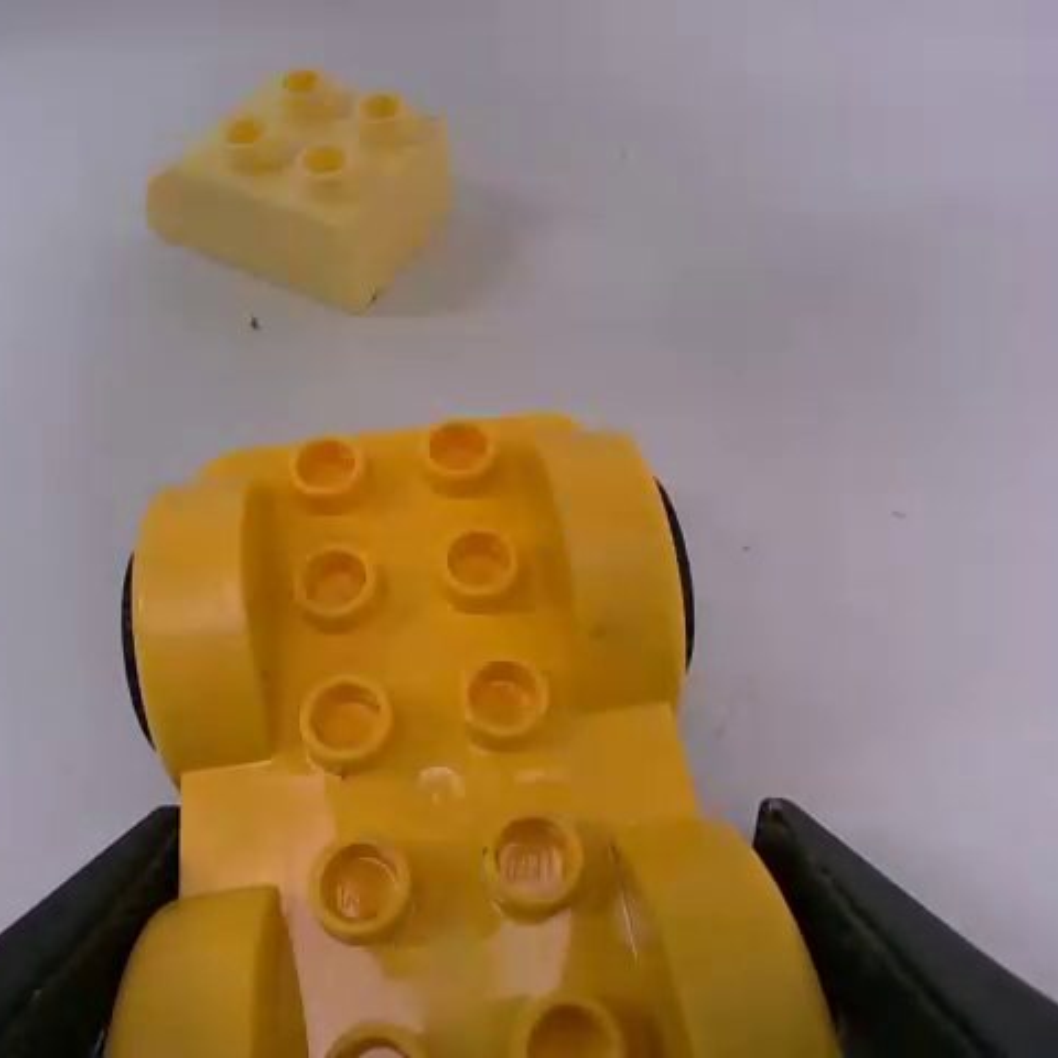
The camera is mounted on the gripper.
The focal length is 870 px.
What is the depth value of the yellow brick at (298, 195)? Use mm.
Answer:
approximately 144 mm
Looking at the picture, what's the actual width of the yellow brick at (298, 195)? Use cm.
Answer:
approximately 4.4 cm
